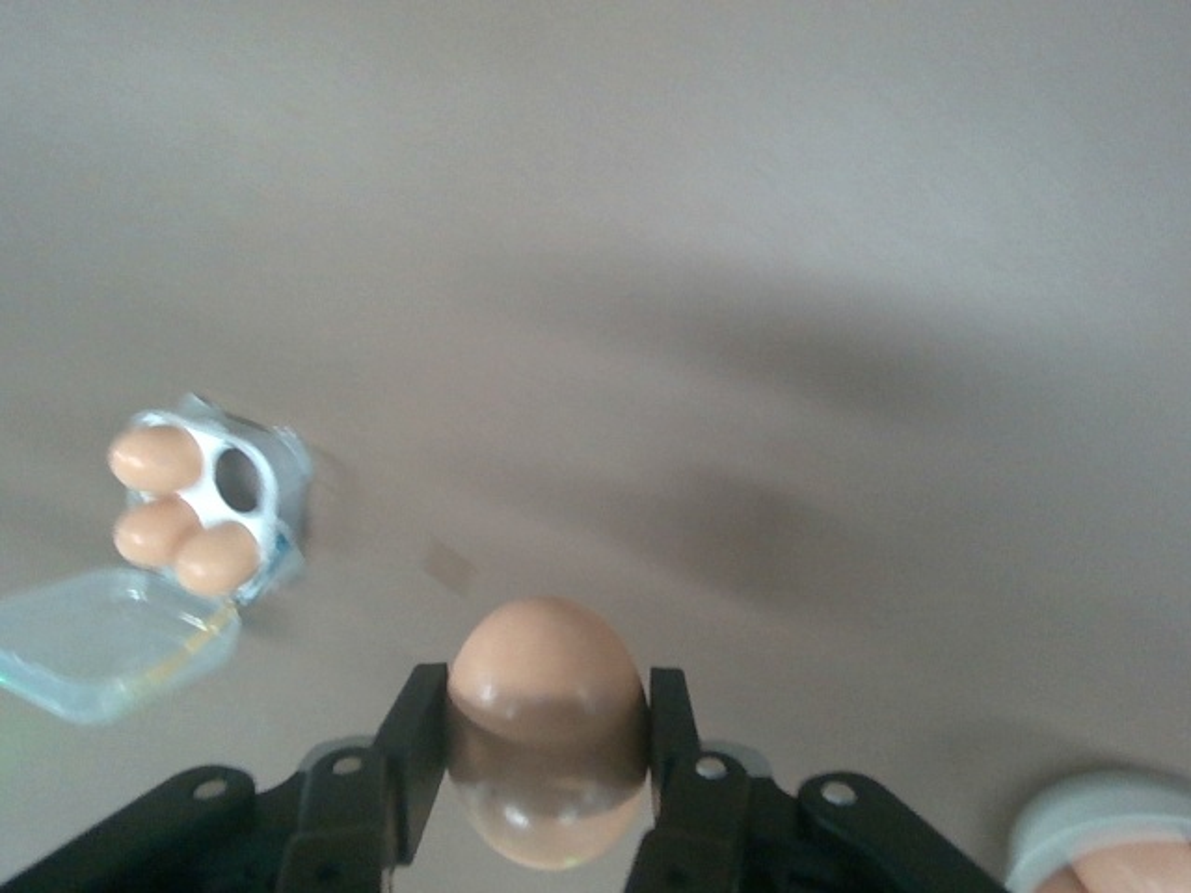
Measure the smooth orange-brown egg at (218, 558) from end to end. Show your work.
True size ≈ 4.4 cm
Endpoints: (184, 585), (251, 534)
Size in pixels = √((251 - 184)² + (585 - 534)²) = 84 px
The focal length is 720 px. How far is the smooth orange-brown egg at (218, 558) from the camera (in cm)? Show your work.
Distance = focal length · true size / size in pixels = 720 · 4.4 / 84 = 37.7 cm
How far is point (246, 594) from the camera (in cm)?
41.2
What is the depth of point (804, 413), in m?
0.325
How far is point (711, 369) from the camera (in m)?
0.334
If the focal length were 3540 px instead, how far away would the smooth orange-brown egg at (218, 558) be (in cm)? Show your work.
Distance = focal length · true size / size in pixels = 3540 · 4.4 / 84 = 185.4 cm
